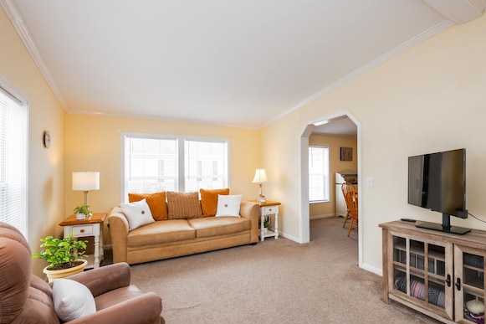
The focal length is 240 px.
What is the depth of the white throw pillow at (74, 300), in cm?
125.5
